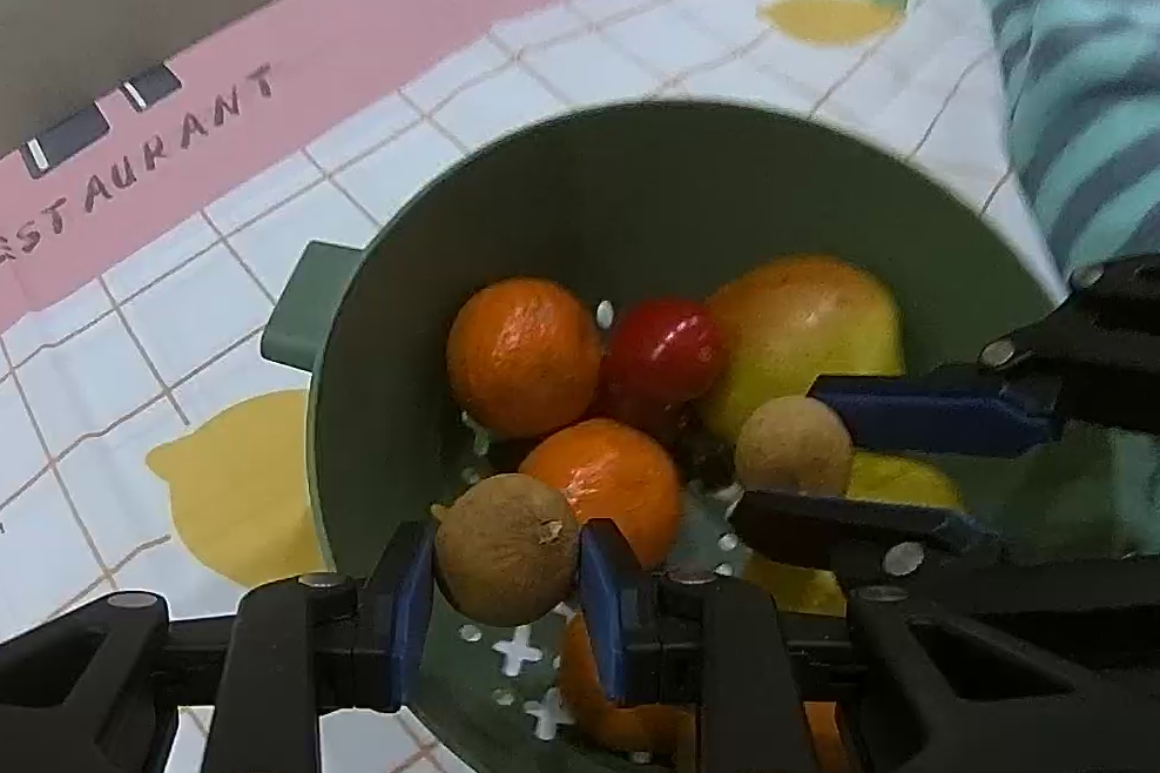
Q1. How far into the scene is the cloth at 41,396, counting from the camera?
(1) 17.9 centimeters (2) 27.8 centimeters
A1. 2

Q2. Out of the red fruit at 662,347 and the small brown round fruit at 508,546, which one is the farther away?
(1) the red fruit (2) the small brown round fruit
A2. 1

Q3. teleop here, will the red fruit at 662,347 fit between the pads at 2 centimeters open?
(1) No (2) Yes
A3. 1

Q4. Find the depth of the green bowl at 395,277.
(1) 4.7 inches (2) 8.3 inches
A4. 2

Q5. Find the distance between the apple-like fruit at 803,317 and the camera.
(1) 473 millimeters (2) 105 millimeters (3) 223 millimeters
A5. 3

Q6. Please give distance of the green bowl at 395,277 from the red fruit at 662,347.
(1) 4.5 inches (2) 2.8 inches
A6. 2

